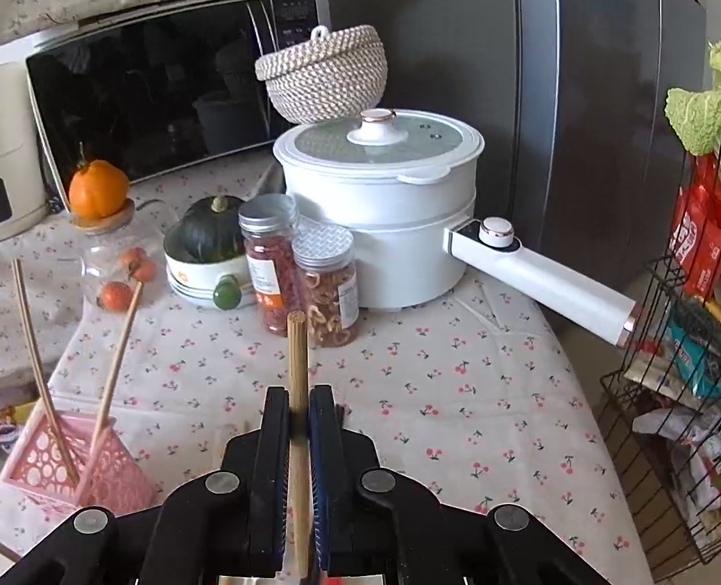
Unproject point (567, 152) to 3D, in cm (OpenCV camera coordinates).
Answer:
(30.8, -20.0, 54.9)

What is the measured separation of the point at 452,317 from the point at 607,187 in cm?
45.3

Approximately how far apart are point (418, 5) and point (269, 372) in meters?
0.629

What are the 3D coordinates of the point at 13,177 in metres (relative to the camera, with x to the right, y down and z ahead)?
(-0.537, -0.185, 0.491)

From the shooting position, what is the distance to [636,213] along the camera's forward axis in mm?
812

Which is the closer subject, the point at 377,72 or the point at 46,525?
the point at 46,525

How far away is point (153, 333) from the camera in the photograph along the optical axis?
46.9 cm

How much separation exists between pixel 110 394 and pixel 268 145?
52.2 centimetres

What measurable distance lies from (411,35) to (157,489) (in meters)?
0.763

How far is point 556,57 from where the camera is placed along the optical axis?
453 mm

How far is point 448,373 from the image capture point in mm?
416

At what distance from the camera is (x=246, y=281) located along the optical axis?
0.468 m

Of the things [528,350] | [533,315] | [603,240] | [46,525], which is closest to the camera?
[46,525]

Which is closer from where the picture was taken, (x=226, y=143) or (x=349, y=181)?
(x=349, y=181)

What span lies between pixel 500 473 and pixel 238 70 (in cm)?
61.4

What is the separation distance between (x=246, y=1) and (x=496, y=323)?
55.1cm

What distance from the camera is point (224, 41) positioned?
20.48 inches

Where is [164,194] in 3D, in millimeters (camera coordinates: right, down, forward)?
(-315, -161, 628)

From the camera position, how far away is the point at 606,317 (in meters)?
0.326

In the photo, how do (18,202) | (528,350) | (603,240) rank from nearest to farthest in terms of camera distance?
(528,350) → (18,202) → (603,240)

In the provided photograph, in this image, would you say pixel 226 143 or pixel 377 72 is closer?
pixel 377 72

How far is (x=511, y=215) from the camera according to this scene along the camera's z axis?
0.644 metres

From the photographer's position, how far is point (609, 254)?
31.75 inches
